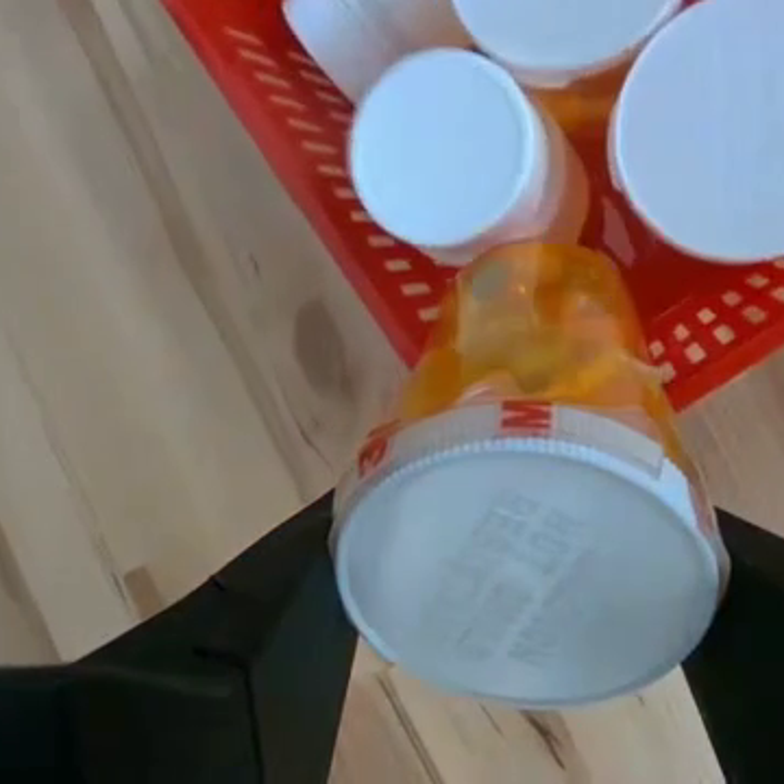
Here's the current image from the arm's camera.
(1) When swapping the bottle at <469, 175> and the white cap at <754, 116>, which object travels toward the left of the frame: the white cap at <754, 116> or the bottle at <469, 175>?
Solution: The white cap.
(2) In the camera's view, which way, right or left, should the white cap at <754, 116> be pushed to move it away from the gripper?
Solution: Right.
